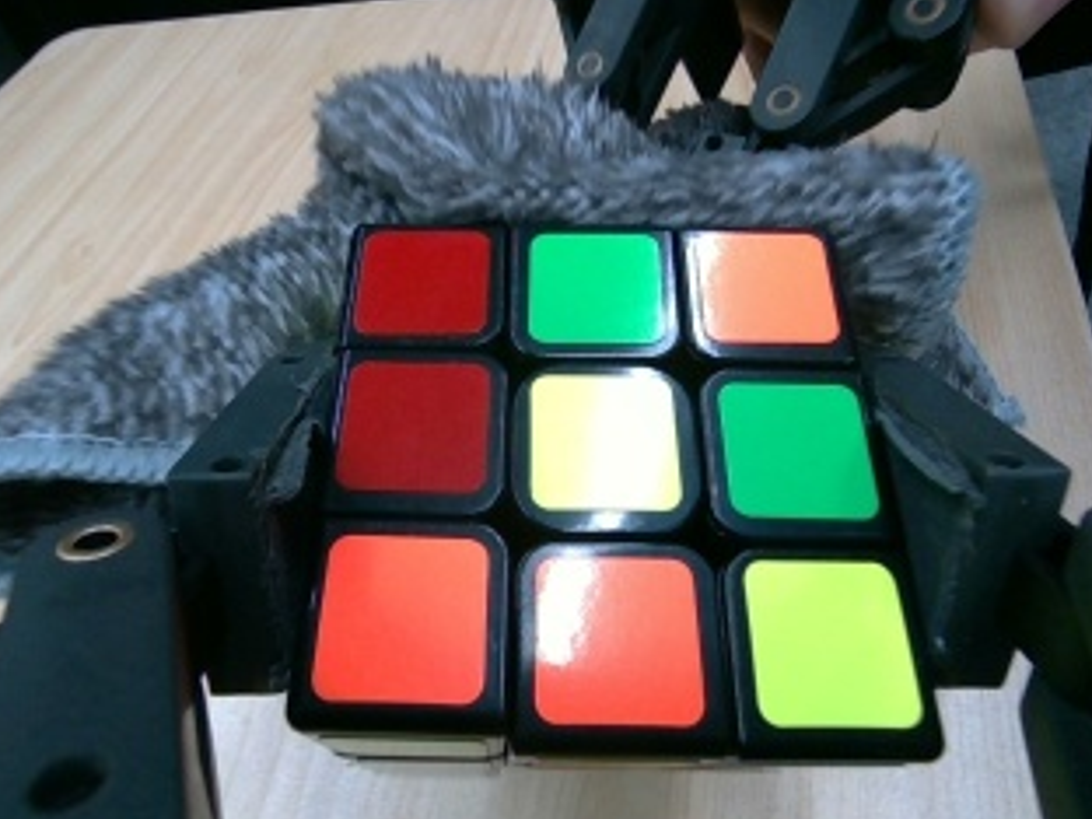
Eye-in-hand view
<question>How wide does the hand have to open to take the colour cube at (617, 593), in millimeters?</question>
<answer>62</answer>
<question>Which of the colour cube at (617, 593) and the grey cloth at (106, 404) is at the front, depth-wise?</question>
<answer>colour cube</answer>
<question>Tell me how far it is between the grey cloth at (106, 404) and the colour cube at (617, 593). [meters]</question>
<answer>0.084</answer>
